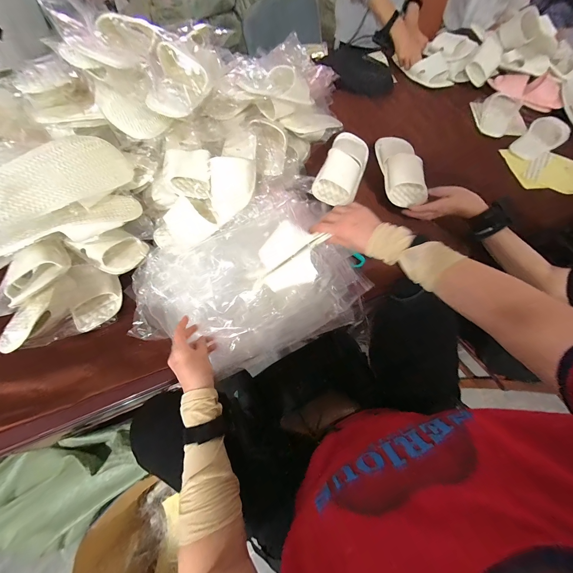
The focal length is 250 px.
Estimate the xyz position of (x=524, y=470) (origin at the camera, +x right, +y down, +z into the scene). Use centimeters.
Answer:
(18.6, 14.3, 19.2)

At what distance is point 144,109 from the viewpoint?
50.5 cm

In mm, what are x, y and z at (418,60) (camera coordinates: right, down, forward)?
(498, -850, 930)

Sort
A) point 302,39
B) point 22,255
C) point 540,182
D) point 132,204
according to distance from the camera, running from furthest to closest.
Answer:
point 302,39, point 540,182, point 132,204, point 22,255

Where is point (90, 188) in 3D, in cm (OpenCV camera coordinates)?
(-40.5, -20.3, 51.0)

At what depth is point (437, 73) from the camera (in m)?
0.928

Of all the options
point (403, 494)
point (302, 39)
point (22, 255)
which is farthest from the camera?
point (302, 39)

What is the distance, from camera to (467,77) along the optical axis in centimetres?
90.3

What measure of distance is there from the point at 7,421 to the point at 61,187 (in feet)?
1.489

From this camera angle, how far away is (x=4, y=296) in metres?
0.438

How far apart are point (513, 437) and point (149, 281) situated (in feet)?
1.959

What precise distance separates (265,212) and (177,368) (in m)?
0.383

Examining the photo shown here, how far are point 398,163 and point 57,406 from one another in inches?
38.35

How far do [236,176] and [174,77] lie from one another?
27.4 cm

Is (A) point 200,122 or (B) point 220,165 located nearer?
(B) point 220,165

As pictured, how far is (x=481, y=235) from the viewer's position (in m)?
0.596

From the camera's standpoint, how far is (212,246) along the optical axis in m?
0.530

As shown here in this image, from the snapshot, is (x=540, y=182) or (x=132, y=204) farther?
(x=540, y=182)

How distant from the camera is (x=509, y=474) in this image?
0.641 ft

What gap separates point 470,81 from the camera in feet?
2.960

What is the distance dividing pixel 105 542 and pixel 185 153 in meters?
1.115

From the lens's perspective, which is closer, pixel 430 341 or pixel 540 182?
pixel 430 341

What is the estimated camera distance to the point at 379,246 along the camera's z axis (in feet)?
1.379
